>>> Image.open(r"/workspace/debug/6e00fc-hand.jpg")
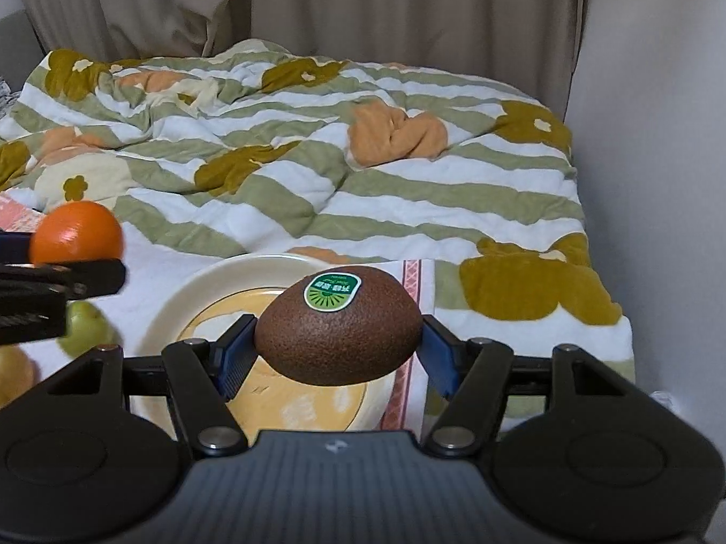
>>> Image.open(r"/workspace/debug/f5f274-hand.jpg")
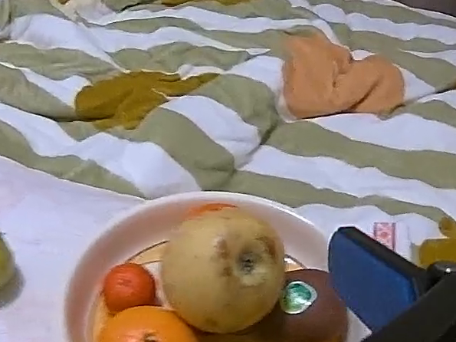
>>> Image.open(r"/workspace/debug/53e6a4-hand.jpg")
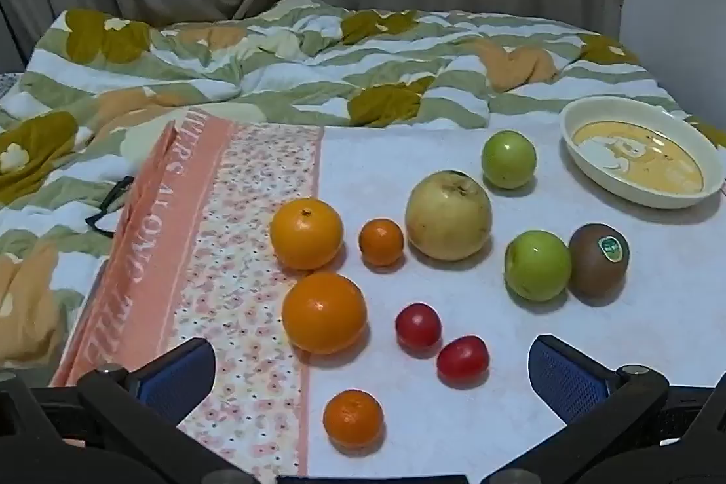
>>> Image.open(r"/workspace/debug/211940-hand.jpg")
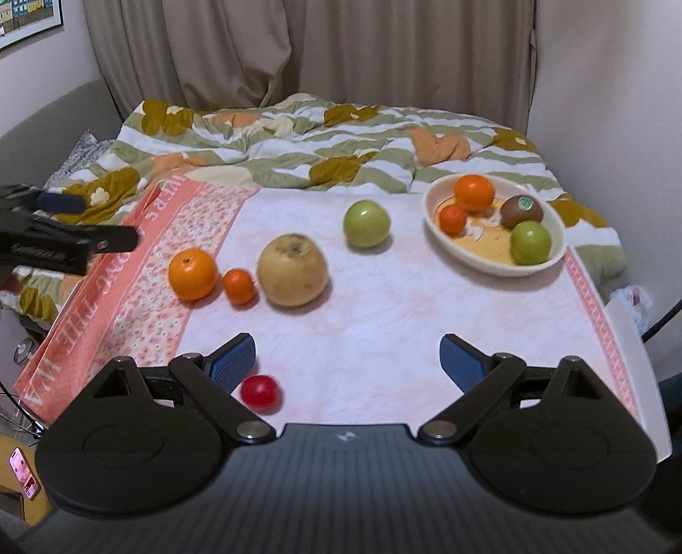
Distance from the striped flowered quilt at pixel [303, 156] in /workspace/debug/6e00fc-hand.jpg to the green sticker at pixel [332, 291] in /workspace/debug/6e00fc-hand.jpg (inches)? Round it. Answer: About 26 inches.
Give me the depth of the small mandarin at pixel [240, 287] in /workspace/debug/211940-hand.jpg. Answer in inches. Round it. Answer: About 12 inches.
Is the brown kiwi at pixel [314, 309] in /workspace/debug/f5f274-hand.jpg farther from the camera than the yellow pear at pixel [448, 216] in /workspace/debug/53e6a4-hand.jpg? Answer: No.
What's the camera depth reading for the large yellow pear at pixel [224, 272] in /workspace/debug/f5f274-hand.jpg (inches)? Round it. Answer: About 11 inches.
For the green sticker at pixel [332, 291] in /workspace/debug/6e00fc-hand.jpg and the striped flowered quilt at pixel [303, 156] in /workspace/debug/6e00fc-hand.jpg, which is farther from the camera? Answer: The striped flowered quilt.
